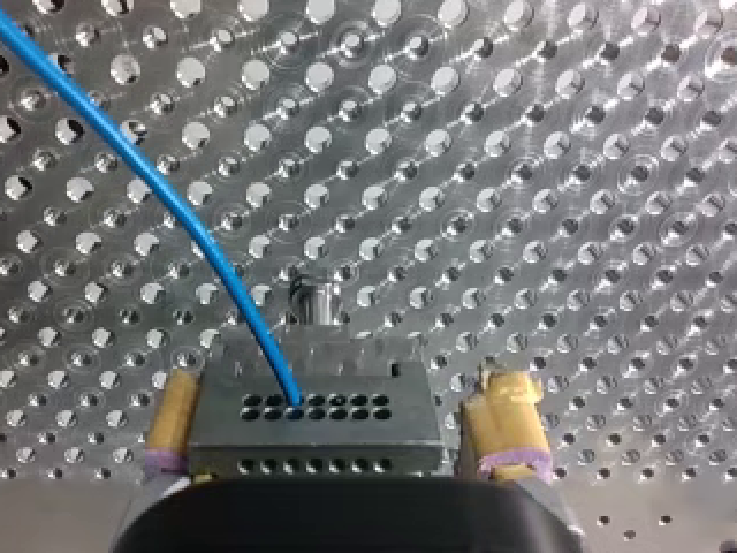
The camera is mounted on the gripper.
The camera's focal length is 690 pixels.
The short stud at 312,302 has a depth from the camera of 9.9 in.
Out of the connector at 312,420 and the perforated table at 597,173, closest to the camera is the connector.
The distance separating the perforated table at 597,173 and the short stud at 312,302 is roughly 4.3 in.
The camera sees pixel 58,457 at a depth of 11.3 in.
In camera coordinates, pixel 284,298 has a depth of 10.2 in.
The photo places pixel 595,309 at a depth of 10.6 in.
